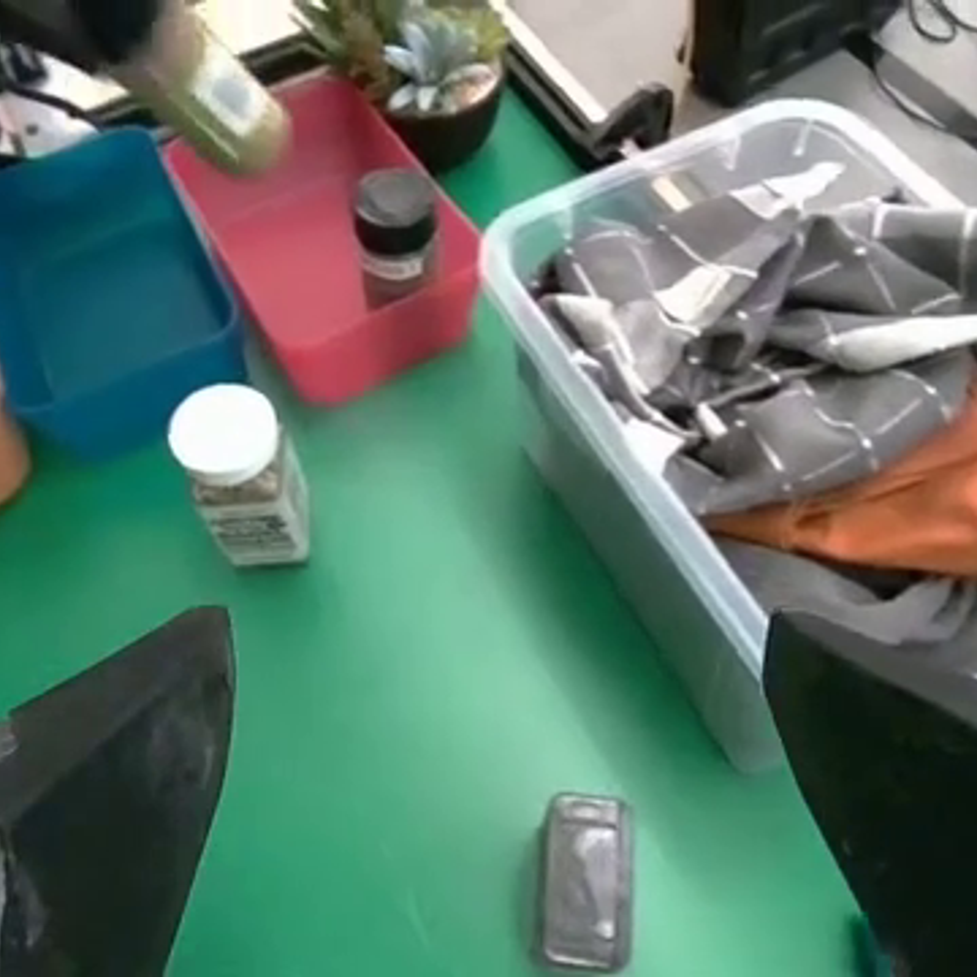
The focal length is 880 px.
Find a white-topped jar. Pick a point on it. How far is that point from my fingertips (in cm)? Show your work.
Where the fingertips would meet: at (507, 644), depth ≈ 10.9 cm
White-topped jar: at (234, 451), depth ≈ 37.4 cm
Forward = object depth − fingertip depth = 37.4 − 10.9 = 26.5 cm
Right of the fingertips ≈ -9.0 cm
Down from the fingertips ≈ -3.7 cm
Straight-line distance = √(forward² + right² + down²) = √(26.5² + (-9.0)² + (-3.7)²) = 28.2 cm
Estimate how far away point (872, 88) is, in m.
1.976
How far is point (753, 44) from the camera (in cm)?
182.3
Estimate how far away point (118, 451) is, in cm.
50.6
